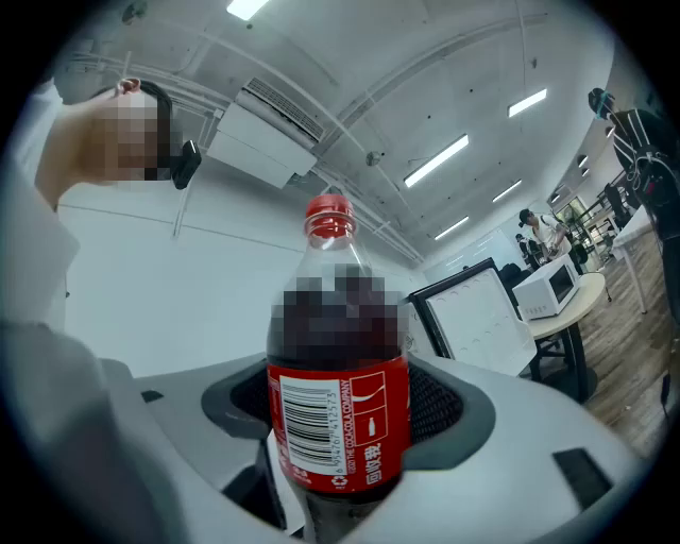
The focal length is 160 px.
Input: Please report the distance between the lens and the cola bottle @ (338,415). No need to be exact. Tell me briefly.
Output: 6cm from the camera.
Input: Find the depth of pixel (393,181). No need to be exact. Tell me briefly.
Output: Around 307cm.
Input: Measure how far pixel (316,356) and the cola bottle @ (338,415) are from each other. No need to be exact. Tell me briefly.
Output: Estimated: 3cm.
